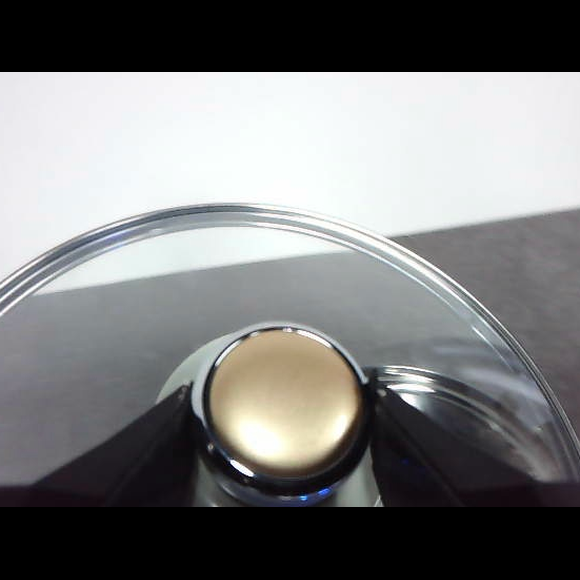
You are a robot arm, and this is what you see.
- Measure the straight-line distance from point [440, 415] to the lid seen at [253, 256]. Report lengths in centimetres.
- 55.4 centimeters.
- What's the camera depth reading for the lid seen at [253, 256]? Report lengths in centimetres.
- 85.9 centimeters.
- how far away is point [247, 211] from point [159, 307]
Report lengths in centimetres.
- 54.6 centimeters.
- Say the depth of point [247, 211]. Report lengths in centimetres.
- 24.0 centimeters.
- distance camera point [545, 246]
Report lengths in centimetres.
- 88.6 centimeters.
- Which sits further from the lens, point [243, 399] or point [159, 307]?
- Point [159, 307].
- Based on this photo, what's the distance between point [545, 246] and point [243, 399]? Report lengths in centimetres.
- 92.2 centimeters.
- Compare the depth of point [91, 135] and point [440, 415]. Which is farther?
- Point [91, 135].
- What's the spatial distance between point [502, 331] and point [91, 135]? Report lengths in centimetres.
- 64.0 centimeters.
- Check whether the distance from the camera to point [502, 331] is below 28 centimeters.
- Yes.
